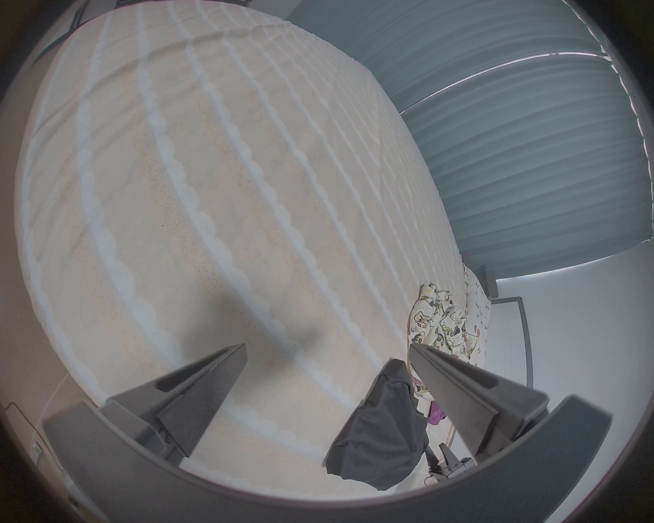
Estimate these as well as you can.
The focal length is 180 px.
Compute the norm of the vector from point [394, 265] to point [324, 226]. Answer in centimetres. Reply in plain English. They're about 18.3cm apart.
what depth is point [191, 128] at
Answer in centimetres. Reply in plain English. I'd estimate 12.1cm.
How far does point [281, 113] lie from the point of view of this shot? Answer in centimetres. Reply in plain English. 20.3cm or so.
